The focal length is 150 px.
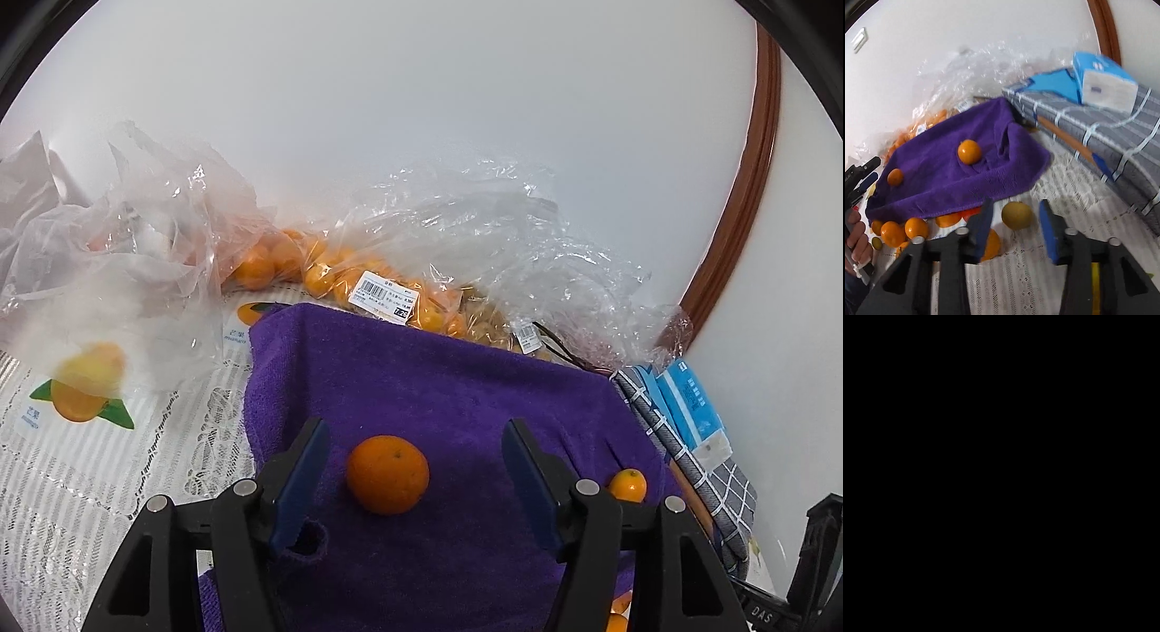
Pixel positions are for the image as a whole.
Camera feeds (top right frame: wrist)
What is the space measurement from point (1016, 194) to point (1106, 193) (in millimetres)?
93

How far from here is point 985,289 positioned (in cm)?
9.2

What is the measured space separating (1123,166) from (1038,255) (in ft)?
0.332

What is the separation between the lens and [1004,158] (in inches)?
7.02

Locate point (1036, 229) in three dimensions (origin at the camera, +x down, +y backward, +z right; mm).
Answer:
(65, -120, 30)

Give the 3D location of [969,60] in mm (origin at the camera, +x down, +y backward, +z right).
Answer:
(-280, -361, -99)

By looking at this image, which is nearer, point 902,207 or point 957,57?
point 902,207

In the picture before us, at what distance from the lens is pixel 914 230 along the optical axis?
0.140 meters

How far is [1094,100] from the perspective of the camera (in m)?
0.172

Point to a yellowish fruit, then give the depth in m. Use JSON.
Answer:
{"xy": [1017, 216], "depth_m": 0.117}

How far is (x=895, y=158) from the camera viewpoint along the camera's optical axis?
1.072ft

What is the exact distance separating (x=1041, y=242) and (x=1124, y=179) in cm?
8.9

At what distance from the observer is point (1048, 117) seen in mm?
166

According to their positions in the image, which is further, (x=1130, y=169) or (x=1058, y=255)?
(x=1130, y=169)

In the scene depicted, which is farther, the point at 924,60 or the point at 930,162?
the point at 924,60

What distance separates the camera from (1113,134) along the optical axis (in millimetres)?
110

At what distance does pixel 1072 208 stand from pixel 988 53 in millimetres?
434

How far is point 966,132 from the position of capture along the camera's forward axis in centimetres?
28.9
